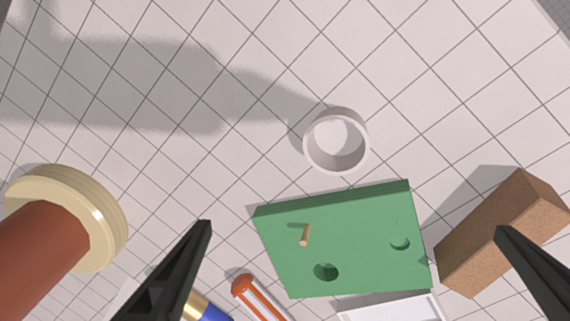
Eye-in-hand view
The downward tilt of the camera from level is 59 deg.
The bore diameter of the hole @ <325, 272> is 0.017 m.
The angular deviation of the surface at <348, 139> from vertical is 90 deg.
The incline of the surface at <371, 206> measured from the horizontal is 0 deg.
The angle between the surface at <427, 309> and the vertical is 90 deg.
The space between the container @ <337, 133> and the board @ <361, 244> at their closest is 0.020 m.
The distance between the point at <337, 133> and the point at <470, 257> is 0.094 m.
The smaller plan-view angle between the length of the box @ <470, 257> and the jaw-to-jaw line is 62 deg.
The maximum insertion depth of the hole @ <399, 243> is 0.004 m.
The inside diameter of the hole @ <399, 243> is 0.011 m.
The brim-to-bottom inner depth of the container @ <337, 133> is 0.015 m.
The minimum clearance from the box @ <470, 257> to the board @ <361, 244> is 0.005 m.
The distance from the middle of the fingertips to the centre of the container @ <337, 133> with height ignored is 0.016 m.
